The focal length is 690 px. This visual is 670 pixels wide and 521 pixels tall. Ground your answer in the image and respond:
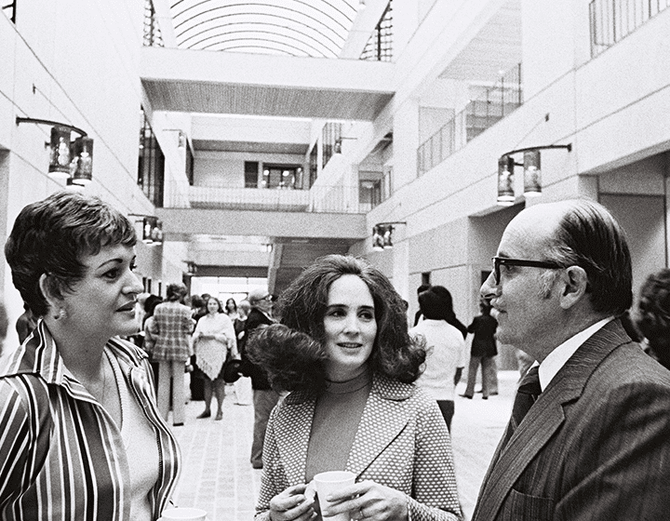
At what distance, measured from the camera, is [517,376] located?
48.3 feet

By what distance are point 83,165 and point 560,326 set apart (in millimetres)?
8119

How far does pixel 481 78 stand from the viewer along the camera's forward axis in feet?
58.5

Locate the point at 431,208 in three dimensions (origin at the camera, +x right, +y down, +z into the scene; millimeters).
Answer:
(2391, -1282, 17203)

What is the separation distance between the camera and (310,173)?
42062 millimetres

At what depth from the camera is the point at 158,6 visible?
22734 millimetres

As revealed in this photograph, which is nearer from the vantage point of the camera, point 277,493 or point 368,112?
point 277,493

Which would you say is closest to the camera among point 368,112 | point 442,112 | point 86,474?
point 86,474

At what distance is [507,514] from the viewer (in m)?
1.42

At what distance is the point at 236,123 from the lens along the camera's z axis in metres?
40.1

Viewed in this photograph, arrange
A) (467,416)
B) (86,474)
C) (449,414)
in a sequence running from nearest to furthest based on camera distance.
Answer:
(86,474)
(449,414)
(467,416)

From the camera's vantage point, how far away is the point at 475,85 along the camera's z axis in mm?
18266

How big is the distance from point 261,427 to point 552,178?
6417mm

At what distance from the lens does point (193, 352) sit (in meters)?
9.39

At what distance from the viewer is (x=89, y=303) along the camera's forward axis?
1.80m

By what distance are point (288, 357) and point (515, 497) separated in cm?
93

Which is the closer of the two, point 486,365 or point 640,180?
point 640,180

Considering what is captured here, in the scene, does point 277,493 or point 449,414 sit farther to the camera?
point 449,414

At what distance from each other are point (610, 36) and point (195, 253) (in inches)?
1284

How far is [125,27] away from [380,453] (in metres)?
16.6

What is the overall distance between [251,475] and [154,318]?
2.78 metres

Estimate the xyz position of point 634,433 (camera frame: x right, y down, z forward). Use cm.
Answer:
(55, 32, 127)

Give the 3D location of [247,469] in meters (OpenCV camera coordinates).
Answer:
(-0.86, 2.08, 6.89)
